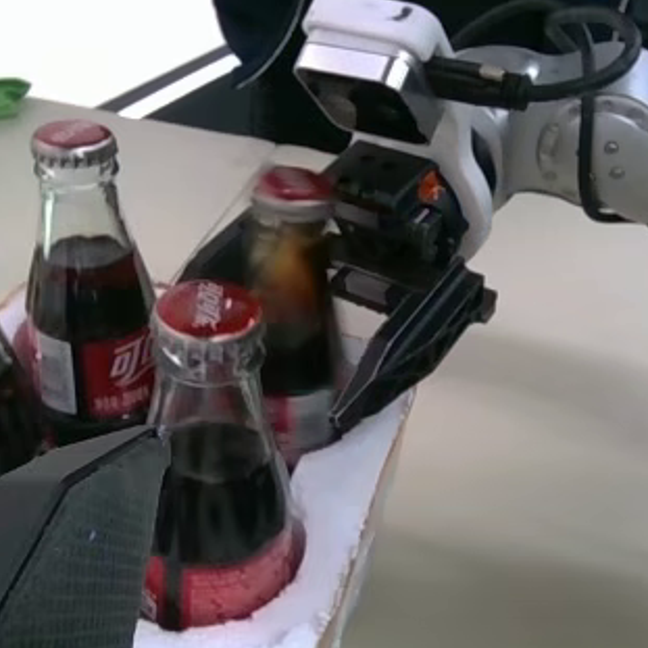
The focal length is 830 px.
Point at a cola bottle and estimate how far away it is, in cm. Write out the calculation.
Pixel: (230, 540)
Edges: (223, 619), (232, 285)
Span in pixels = sqrt((232 - 223)^2 + (619 - 285)^2) = 334 px
Actual span: about 9.5 cm
Depth = focal length * actual span / span in pixels = 830 * 9.5 / 334 = 23.6 cm
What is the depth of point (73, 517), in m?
0.07
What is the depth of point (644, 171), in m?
0.33
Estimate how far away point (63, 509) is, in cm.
7.3
